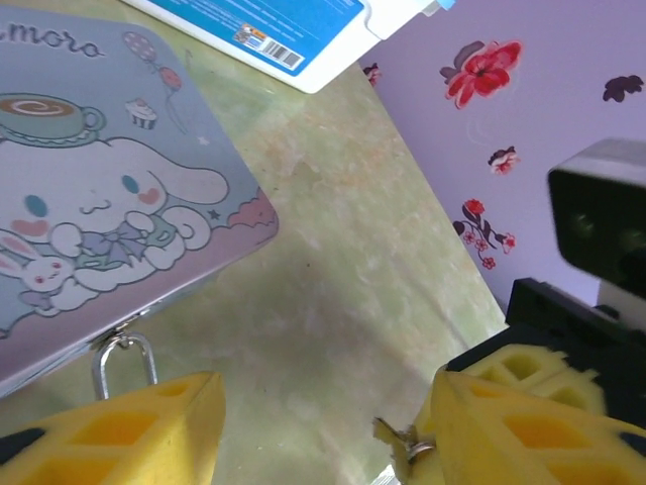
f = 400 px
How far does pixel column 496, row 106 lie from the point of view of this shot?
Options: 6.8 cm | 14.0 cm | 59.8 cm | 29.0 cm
59.8 cm
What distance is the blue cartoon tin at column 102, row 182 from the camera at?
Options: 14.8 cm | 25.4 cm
14.8 cm
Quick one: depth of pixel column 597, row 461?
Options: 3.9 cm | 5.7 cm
5.7 cm
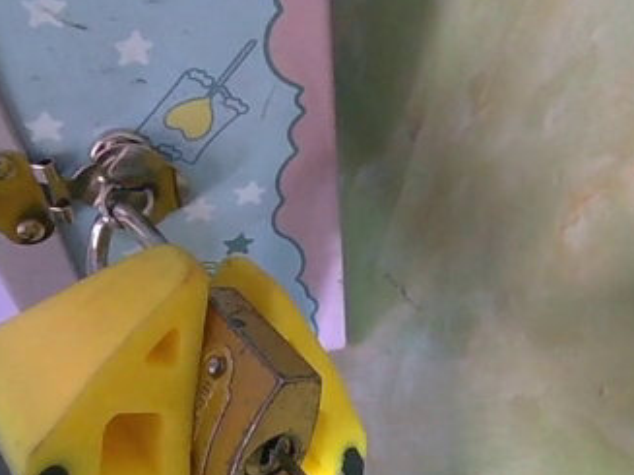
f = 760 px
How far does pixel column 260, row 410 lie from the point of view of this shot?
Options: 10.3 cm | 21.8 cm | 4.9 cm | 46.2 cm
10.3 cm
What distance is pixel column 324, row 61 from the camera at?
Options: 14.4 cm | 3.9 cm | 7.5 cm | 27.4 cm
14.4 cm
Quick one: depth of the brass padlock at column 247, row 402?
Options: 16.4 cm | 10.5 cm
10.5 cm
